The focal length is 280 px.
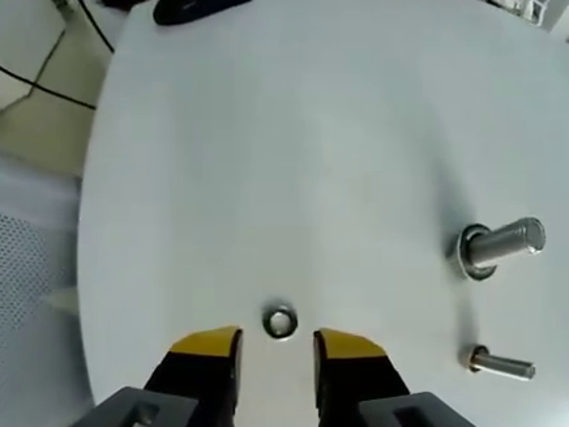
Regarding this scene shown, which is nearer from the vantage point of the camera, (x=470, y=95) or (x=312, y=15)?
(x=470, y=95)

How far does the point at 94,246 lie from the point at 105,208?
27mm

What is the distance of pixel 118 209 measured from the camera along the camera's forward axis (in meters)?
0.162

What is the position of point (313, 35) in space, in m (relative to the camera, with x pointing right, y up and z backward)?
(0.028, 0.155, -0.206)

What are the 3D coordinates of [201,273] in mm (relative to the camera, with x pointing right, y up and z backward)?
(-47, -34, -150)

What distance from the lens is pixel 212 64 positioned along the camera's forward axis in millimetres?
196

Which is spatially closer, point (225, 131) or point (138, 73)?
point (225, 131)

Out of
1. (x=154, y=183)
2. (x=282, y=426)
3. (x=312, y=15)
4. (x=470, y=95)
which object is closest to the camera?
(x=282, y=426)

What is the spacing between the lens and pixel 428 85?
0.192m

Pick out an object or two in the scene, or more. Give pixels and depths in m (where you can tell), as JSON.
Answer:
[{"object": "large bolt", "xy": [497, 246], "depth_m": 0.111}, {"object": "small washer", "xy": [281, 320], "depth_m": 0.143}, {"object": "small upright bolt", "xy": [503, 366]}]

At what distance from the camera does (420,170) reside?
6.66 inches

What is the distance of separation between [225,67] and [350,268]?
6.86 inches

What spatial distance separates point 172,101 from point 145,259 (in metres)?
0.119

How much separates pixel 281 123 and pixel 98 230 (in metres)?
0.145

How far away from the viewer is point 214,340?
0.088 meters

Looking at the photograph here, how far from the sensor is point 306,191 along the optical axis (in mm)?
165

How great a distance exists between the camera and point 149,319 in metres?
0.142

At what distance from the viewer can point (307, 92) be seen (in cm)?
18.7
